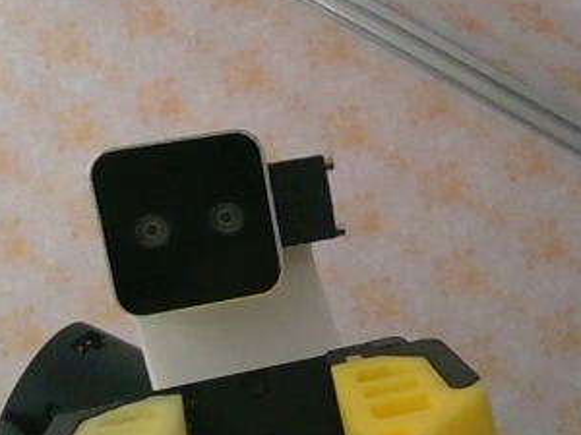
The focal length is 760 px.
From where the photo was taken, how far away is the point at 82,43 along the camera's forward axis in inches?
33.46

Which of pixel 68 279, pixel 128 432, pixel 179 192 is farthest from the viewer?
pixel 68 279

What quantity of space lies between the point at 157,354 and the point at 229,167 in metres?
0.051

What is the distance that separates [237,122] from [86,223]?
0.627 ft

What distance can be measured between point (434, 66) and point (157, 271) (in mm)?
650

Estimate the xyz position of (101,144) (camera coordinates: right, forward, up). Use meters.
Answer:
(-0.197, 0.834, 0.077)

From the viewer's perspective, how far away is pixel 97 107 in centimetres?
84.0

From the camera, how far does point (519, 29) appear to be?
2.202ft

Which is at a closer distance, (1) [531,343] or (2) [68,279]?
(1) [531,343]

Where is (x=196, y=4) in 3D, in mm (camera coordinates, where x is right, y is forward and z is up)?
(-98, 841, 227)

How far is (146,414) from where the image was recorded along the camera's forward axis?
15.7 cm

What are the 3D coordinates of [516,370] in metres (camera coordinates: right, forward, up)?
(0.234, 0.760, -0.159)

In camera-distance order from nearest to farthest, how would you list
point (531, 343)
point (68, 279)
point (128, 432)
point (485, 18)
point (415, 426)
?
1. point (415, 426)
2. point (128, 432)
3. point (485, 18)
4. point (531, 343)
5. point (68, 279)

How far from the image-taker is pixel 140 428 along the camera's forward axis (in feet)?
0.485

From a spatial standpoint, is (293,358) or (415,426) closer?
(415,426)

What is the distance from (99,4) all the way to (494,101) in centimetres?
43.5

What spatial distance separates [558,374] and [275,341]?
2.104ft

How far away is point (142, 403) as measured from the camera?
16.6 cm

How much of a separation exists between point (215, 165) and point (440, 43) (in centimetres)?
63.7

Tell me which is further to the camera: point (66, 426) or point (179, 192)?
point (179, 192)

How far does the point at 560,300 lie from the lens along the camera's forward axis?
0.763 metres

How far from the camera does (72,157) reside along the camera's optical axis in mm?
836

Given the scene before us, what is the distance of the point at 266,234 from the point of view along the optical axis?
7.44 inches
